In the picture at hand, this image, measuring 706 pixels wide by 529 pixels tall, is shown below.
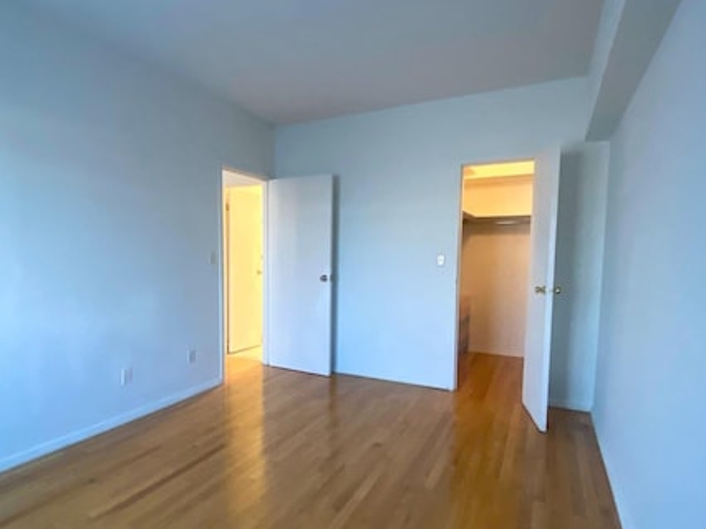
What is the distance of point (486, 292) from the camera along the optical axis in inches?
221

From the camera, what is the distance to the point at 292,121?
4.50 meters

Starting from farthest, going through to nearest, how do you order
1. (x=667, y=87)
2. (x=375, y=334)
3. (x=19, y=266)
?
(x=375, y=334)
(x=19, y=266)
(x=667, y=87)

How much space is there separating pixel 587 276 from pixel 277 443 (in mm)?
2683

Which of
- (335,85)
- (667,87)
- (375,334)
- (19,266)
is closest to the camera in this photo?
(667,87)

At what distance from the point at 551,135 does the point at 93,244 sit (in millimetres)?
3512

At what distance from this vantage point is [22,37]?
7.64ft

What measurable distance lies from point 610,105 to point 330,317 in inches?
110

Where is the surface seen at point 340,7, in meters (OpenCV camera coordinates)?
(-0.09, -1.39, 2.43)

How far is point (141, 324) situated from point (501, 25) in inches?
121

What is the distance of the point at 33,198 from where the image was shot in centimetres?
236

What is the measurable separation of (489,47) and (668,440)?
2.48 metres

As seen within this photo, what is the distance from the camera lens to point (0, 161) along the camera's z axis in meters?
2.21

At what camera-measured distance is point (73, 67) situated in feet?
8.50

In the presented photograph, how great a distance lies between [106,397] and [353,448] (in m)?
1.74

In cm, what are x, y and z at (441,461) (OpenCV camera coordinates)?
(52, 120, 257)

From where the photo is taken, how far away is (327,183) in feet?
14.0

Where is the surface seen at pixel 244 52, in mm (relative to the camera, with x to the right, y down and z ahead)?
(-749, -1415, 2919)

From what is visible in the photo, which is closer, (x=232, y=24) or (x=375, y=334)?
(x=232, y=24)

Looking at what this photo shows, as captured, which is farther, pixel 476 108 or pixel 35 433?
pixel 476 108

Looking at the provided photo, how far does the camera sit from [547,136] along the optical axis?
363cm

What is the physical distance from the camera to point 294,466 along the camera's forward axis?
2.42m

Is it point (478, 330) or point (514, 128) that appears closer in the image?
point (514, 128)
